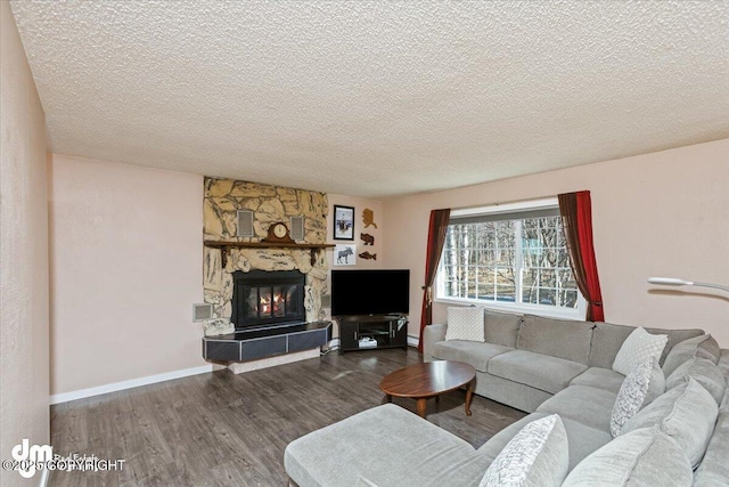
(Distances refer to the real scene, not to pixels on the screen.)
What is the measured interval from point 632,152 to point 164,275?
517cm

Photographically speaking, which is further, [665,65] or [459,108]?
[459,108]

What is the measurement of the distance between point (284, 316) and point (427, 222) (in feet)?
8.66

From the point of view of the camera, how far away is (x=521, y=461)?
3.84 feet

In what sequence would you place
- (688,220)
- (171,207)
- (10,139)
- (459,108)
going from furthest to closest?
(171,207) → (688,220) → (459,108) → (10,139)

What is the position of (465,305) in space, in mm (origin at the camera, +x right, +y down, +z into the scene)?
(1454, 887, 4855)

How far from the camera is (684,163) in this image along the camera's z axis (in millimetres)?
3082

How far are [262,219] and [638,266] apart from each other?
14.6 feet

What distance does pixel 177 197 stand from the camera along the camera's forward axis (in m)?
4.11

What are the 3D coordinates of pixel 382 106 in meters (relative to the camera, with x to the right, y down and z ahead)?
(0.12, -0.91, 2.24)

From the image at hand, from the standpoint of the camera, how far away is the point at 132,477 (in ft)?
7.42

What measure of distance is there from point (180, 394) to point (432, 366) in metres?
2.66

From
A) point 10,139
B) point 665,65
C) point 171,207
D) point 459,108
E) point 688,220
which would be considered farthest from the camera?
point 171,207

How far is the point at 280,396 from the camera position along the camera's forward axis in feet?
11.6

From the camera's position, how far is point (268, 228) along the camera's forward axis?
4828mm

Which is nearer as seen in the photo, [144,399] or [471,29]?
[471,29]

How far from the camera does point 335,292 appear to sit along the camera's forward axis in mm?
5148

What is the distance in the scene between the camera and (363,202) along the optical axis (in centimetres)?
601

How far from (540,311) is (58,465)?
4723 millimetres

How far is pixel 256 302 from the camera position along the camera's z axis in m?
4.72

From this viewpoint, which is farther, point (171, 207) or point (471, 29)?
point (171, 207)

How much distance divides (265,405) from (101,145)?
2889 millimetres

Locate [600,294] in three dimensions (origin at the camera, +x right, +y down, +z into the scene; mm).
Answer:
(2509, 544, 3574)
